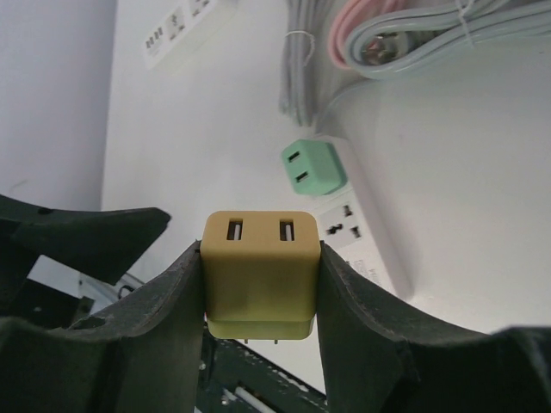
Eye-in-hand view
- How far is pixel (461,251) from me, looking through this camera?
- 28.7 centimetres
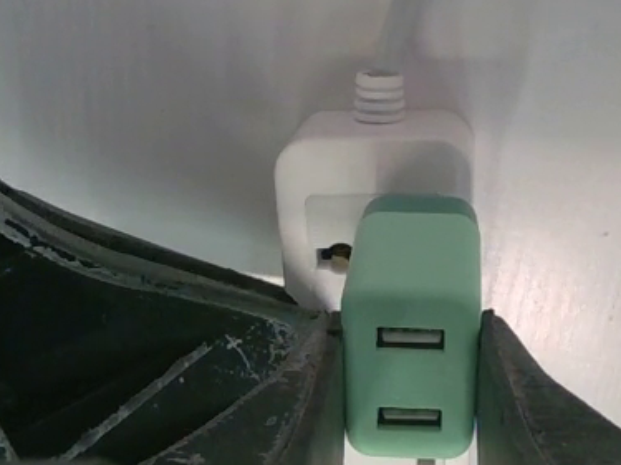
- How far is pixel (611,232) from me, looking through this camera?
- 19.4 centimetres
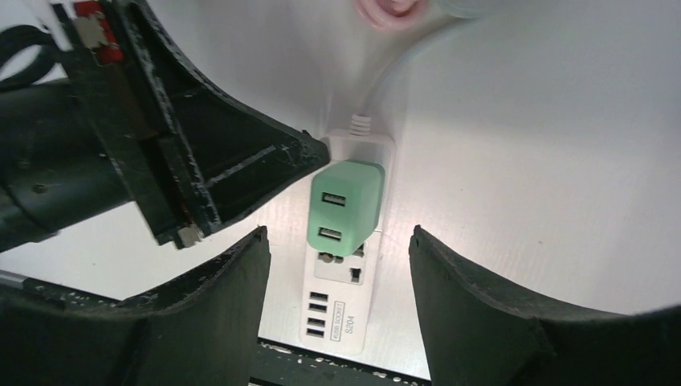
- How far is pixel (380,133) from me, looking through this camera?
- 23.0 centimetres
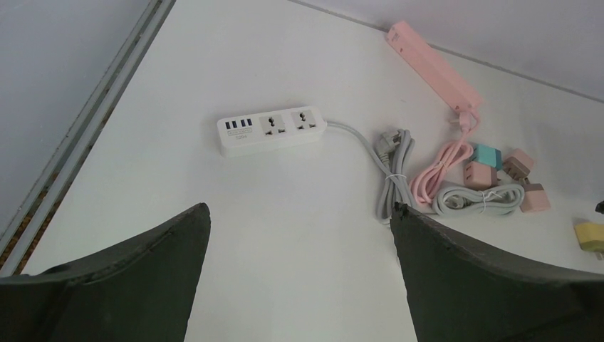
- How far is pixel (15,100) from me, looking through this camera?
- 34.3 centimetres
